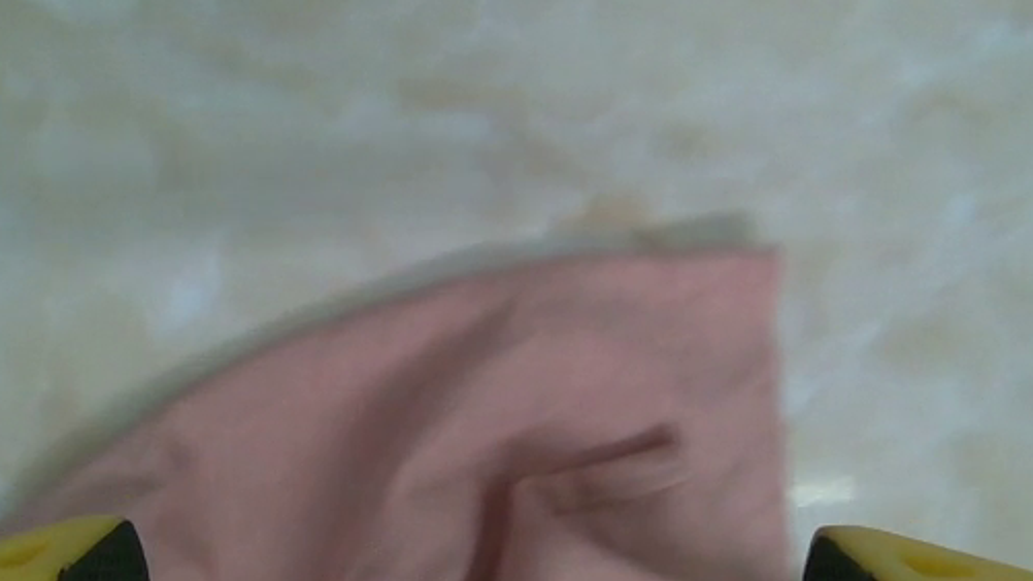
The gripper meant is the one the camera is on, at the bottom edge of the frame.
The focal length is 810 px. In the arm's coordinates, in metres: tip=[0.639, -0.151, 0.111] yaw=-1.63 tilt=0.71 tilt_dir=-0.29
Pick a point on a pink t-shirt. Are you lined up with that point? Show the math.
Pink t-shirt: pixel (504, 487)
Spot straight below the gripper: (404, 518)
Offset right in the image ~ 0.023 m
Offset up in the image ~ 0.006 m
Image right, in the arm's axes = (cos(yaw), sin(yaw)) = (cos(-1.63), sin(-1.63)) = (-0.059, -0.998)
Image up, in the arm's axes = (-sin(yaw), cos(yaw)) = (0.998, -0.059)
Move = offset right * image right + offset up * image up = 0.023 * (-0.059, -0.998) + 0.006 * (0.998, -0.059) = (0.005, -0.023) m
Goal = tip + move = (0.639, -0.151) + (0.005, -0.023) = (0.644, -0.174) m
Distance to move = sqrt(0.005**2 + (-0.023)**2) = 0.024 m
Lined up (within 0.02 m)? 0.024 >= 0.02, so no
